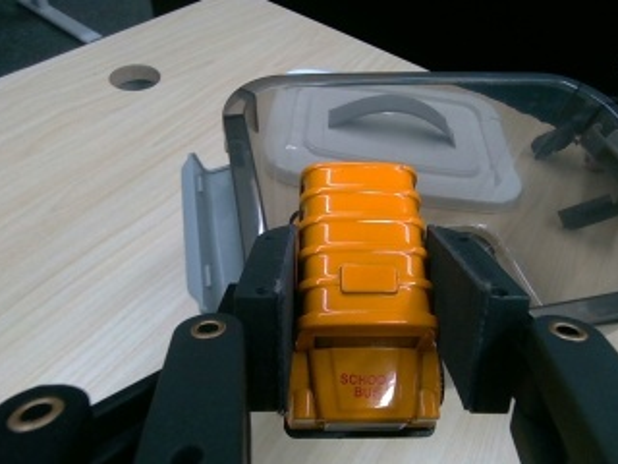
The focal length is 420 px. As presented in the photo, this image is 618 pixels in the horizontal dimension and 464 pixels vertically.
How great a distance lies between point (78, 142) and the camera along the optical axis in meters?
0.368

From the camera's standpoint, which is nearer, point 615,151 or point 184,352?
point 184,352

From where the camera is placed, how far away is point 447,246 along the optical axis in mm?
91

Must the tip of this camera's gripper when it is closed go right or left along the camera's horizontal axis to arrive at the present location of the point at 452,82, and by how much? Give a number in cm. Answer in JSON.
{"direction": "right", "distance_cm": 7.1}

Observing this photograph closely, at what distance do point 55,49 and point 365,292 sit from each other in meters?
2.057

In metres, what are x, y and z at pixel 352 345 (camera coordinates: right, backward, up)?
(0.009, -0.090, -0.024)

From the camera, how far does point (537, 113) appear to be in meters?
0.269

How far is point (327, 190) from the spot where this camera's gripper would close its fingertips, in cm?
2.1

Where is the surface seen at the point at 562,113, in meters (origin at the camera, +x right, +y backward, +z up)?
(0.166, -0.266, 0.078)

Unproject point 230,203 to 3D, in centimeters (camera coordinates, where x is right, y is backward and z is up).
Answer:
(-3.7, -20.3, 1.3)

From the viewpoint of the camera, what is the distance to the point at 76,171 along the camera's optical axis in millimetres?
346

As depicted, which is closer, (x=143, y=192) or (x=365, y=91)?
(x=365, y=91)

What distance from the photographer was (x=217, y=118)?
1.336ft

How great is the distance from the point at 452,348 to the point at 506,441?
0.208 meters

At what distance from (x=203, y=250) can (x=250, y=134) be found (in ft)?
0.197

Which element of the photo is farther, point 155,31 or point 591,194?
point 155,31

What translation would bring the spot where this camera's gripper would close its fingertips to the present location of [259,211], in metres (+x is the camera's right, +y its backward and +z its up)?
(-0.033, -0.052, 0.015)

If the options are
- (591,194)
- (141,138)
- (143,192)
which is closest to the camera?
(591,194)

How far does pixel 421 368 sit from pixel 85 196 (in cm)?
31.5

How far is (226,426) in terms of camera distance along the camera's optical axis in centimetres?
5.1

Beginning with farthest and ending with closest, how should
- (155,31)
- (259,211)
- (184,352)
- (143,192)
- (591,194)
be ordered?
(155,31)
(143,192)
(591,194)
(259,211)
(184,352)

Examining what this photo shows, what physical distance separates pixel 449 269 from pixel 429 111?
0.185 meters

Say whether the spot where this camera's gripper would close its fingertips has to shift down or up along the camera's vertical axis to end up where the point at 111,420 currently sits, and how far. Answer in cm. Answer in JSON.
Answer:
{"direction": "down", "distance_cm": 2.1}

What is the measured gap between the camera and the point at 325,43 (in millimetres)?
523

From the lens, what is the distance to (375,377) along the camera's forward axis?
88 mm

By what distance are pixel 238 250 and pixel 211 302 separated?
3.0cm

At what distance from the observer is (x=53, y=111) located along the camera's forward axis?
39.1 cm
